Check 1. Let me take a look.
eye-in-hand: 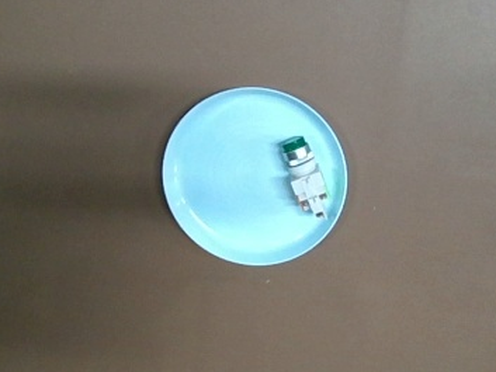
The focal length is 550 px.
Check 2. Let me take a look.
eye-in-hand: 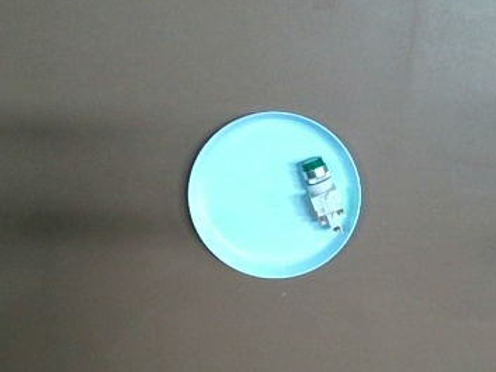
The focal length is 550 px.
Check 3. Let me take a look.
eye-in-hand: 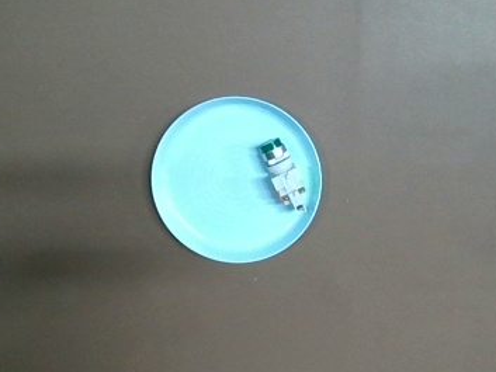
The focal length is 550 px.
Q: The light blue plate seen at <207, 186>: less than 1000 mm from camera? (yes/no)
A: yes
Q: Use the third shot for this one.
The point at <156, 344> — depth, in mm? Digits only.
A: 655
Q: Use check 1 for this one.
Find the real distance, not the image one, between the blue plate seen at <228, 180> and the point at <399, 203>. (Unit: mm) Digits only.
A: 176
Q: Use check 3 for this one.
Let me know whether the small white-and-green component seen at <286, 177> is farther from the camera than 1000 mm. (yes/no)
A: no
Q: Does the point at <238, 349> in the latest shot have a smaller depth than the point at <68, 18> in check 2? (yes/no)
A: no
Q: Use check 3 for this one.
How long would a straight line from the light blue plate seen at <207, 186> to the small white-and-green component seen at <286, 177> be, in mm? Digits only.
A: 92
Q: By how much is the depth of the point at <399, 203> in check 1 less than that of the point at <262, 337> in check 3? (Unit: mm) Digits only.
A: 102
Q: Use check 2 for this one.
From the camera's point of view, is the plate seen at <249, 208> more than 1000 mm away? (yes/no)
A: no
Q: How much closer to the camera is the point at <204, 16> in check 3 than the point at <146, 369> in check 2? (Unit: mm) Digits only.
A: 89
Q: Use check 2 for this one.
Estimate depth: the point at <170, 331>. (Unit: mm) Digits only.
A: 646
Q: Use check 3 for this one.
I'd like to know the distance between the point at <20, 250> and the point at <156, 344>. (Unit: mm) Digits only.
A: 192
